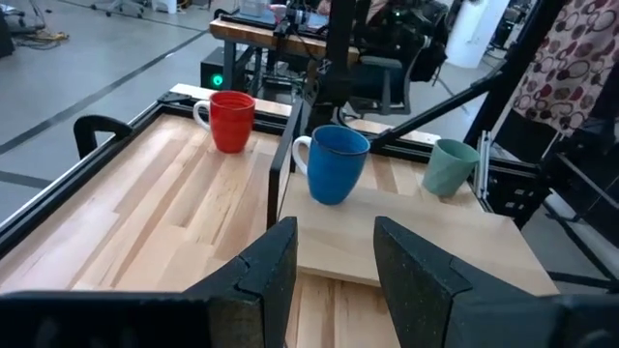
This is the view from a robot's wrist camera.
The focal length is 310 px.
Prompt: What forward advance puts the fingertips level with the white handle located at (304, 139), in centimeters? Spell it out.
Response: thirty-nine centimetres

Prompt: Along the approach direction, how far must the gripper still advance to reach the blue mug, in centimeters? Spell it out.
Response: thirty-three centimetres

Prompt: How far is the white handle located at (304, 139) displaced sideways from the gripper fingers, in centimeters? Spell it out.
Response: left by two centimetres

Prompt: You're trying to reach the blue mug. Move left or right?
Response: right

